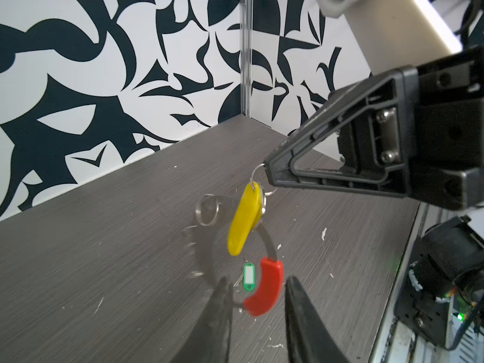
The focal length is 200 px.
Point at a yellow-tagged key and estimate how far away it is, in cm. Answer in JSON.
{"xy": [244, 219], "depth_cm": 12.1}
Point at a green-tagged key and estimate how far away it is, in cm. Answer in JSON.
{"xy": [248, 277], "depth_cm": 38.7}
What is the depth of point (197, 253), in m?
0.423
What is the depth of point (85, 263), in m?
0.397
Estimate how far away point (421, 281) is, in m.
0.368
